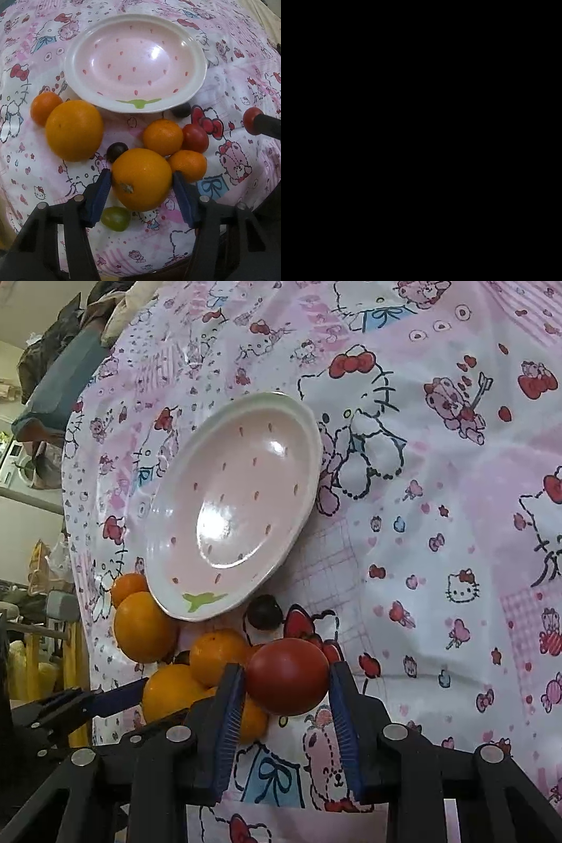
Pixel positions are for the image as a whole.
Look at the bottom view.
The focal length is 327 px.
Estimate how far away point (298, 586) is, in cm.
20.7
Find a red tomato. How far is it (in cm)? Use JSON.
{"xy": [287, 680], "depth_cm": 11.2}
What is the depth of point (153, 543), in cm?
29.6
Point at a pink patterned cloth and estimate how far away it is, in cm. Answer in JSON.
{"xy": [512, 502], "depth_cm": 13.2}
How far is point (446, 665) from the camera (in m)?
0.132
